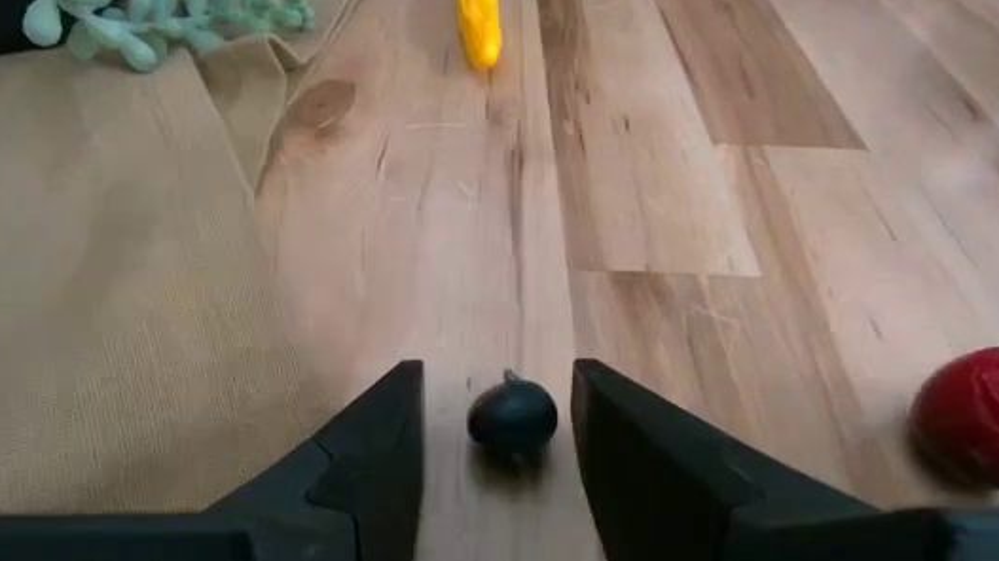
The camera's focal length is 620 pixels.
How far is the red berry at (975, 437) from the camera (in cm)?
10.0
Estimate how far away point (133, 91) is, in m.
0.164
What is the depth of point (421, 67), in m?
0.191
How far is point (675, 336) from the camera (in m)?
0.125
